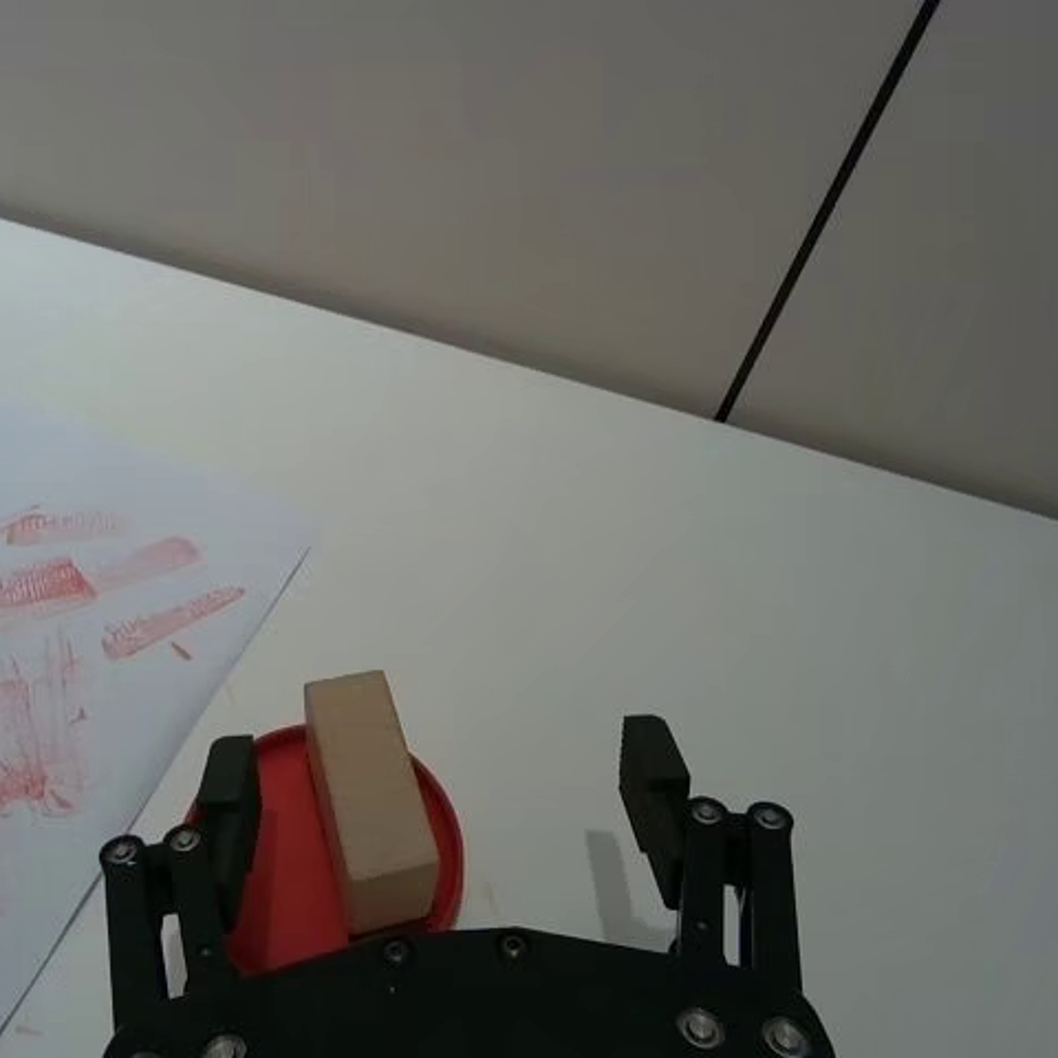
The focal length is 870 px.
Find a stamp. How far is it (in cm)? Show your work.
Location: (366, 796)
Endpoints: (342, 677), (401, 921)
Apparent size = √((401 − 342)² + (921 − 677)²) = 251 px
True size ≈ 5.2 cm
Depth = focal length × true size ÷ apparent size = 870 × 5.2 ÷ 251 = 18.0 cm
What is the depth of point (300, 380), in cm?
32.4
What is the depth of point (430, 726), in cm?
24.2
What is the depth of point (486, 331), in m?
0.35
